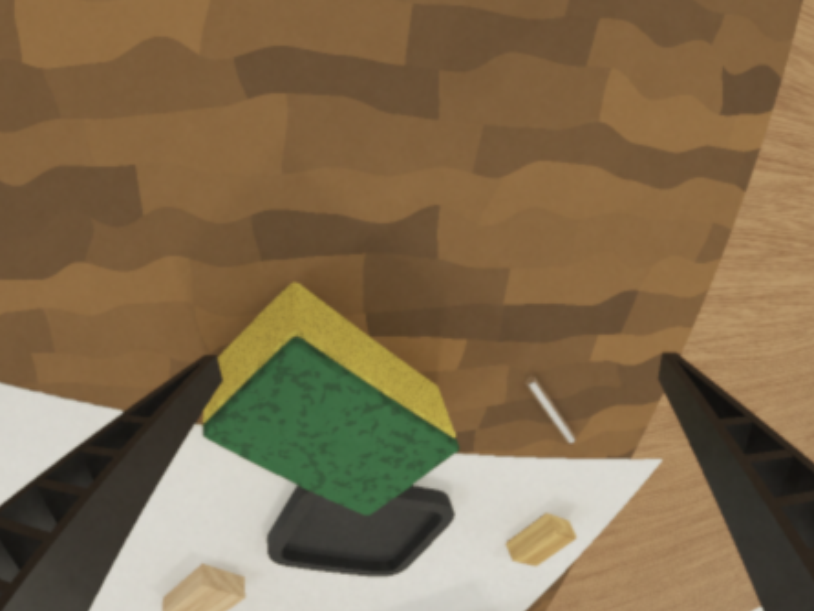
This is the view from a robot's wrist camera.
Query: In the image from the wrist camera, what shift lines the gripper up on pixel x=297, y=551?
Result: Left: 9.8 cm, down: 18.9 cm
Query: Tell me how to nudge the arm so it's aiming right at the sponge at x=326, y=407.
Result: Left: 4.3 cm, down: 4.5 cm
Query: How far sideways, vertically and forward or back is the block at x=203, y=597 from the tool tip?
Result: Left: 16.1 cm, down: 21.5 cm, forward: 7.6 cm
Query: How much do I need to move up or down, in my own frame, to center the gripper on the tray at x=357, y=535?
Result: Down: 18.0 cm
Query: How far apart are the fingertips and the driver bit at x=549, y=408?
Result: Approx. 16.7 cm
